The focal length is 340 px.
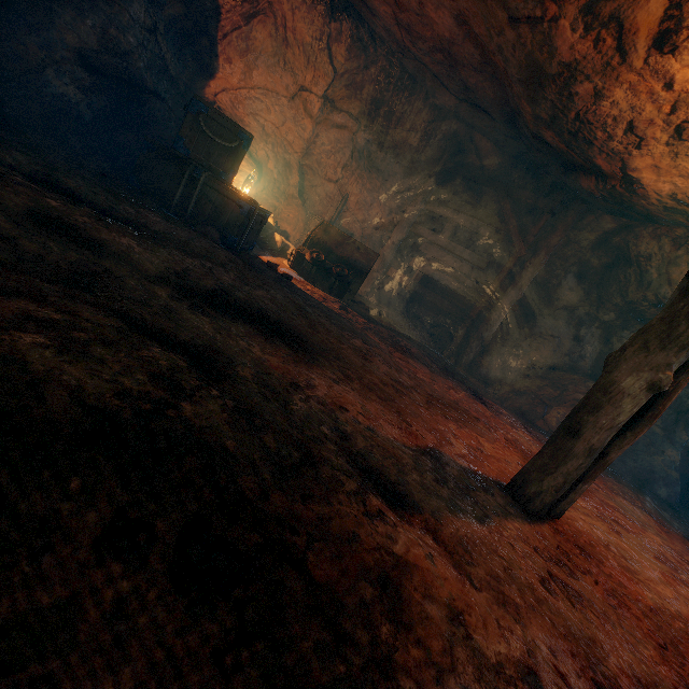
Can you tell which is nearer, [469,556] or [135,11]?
[469,556]

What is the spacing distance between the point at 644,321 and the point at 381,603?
9543 mm

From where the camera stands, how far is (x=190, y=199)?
5707 millimetres

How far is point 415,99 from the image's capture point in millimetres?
8594

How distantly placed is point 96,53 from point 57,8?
0.62m

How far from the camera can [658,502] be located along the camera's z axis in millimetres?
6730

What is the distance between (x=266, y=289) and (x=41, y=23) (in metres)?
5.59

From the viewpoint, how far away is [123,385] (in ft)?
4.03

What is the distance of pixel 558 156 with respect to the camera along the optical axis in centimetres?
641

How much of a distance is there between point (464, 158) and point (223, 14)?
628cm

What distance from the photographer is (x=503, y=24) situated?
442 centimetres

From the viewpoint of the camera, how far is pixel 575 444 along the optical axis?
2.62 meters

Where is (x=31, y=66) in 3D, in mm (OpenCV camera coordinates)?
(-4784, -4257, 5270)

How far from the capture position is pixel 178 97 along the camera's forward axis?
24.6 ft

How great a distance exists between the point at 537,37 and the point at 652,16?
1.15 metres

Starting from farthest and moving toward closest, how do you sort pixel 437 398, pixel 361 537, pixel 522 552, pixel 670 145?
pixel 670 145 > pixel 437 398 > pixel 522 552 > pixel 361 537

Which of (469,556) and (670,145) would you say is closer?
(469,556)

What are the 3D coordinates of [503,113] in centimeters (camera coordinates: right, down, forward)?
(325, -473, 705)

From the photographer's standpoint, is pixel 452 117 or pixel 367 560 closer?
pixel 367 560

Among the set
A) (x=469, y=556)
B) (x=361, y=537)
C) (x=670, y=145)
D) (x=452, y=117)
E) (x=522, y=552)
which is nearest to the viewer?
(x=361, y=537)

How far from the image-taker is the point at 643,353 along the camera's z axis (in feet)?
8.18

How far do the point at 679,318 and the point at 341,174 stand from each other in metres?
9.14

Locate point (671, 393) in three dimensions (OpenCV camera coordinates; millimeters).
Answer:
(2471, 370, 2605)
